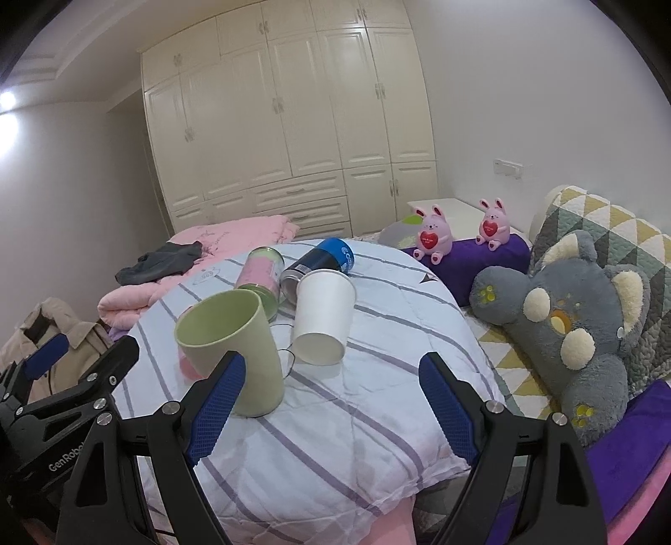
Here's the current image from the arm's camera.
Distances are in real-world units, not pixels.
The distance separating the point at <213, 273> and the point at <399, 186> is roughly 1.82 m.
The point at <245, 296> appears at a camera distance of 0.22 m.
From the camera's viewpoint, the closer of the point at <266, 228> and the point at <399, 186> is the point at <266, 228>.
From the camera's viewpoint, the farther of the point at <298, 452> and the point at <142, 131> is the point at <142, 131>.
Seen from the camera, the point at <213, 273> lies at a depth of 0.52 m.
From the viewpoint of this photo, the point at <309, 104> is 1.60 m away.
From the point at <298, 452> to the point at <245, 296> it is 0.14 m.
